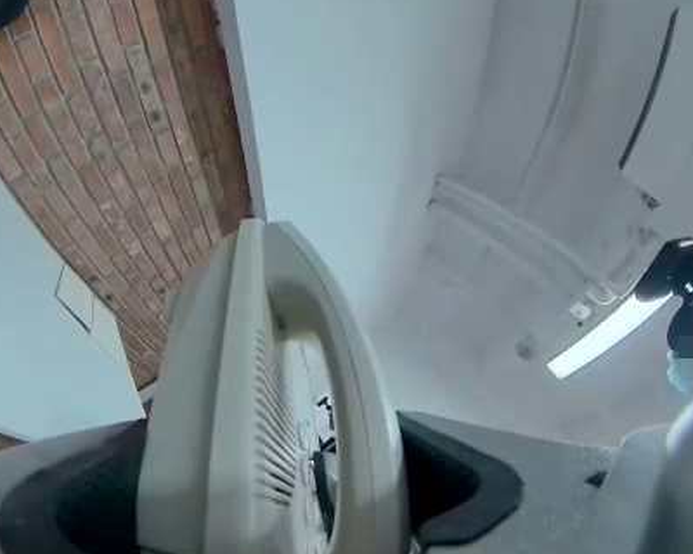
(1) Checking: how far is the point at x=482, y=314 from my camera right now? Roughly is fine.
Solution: 251 centimetres
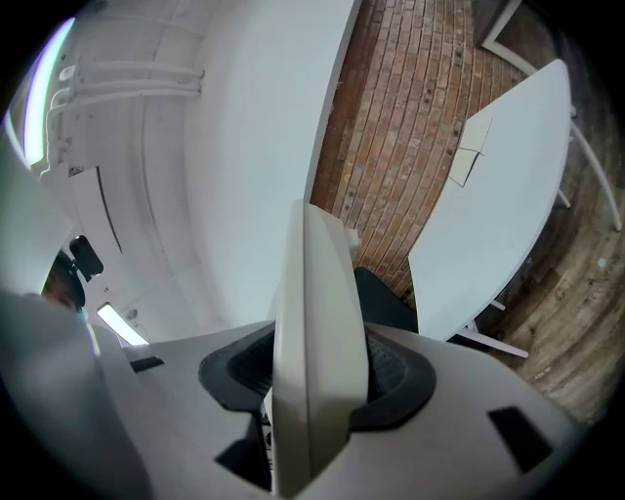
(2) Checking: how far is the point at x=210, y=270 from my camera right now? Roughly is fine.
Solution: 193 centimetres
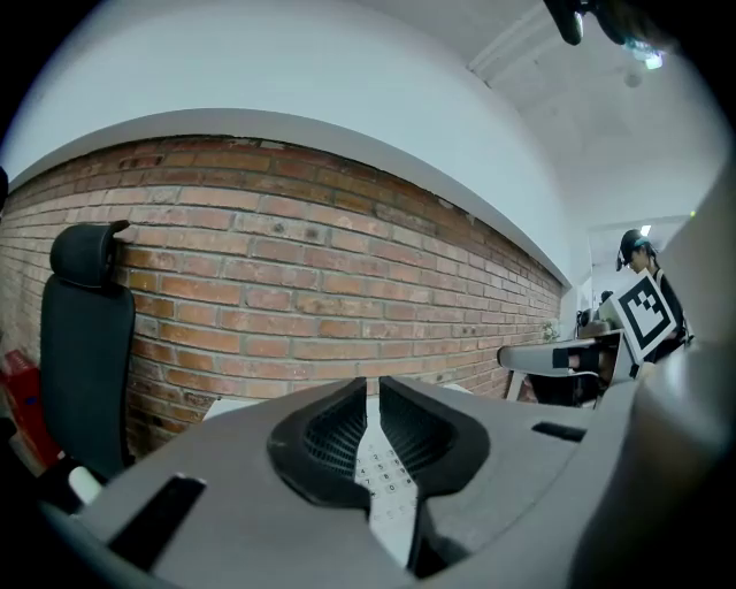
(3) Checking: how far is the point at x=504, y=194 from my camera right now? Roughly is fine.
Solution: 54 centimetres
